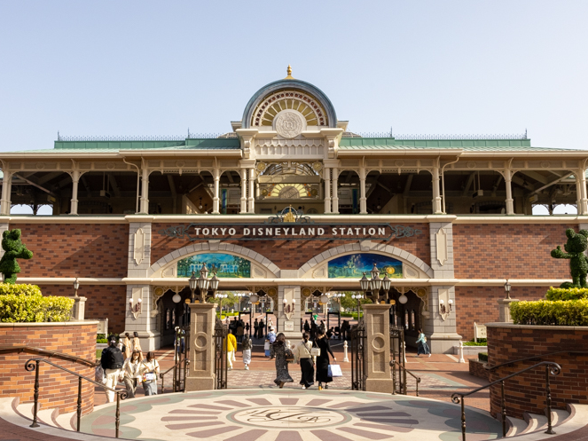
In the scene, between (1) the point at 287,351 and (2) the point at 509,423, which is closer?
(2) the point at 509,423

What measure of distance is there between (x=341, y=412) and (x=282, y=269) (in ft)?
52.8

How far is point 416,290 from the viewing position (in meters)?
26.9

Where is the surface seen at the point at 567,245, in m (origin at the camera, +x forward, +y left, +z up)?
(12.35, -6.48, -0.60)

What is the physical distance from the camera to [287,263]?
26.7 meters

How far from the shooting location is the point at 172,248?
26.7 metres

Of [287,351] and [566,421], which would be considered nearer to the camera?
[566,421]

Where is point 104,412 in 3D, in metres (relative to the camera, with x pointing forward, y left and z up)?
(10.59, 4.07, -4.10)

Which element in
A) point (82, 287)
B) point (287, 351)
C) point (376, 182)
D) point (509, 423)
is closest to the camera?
point (509, 423)

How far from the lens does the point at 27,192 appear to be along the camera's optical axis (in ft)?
113

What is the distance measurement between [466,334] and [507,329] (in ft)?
56.5

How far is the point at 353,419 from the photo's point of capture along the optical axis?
995 centimetres

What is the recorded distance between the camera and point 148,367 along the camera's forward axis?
13.2m

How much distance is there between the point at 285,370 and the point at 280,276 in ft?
40.4

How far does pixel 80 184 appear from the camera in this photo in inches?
1330

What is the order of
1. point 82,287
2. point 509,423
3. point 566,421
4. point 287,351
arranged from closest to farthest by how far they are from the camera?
1. point 566,421
2. point 509,423
3. point 287,351
4. point 82,287

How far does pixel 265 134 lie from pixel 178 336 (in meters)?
16.5

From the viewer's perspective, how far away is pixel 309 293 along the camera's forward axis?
2671cm

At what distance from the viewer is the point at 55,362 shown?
383 inches

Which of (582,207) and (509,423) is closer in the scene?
(509,423)

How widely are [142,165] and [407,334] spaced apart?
19.9 metres

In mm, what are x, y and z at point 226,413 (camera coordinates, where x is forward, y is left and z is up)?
(10303, 1394, -3988)

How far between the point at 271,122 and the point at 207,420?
861 inches
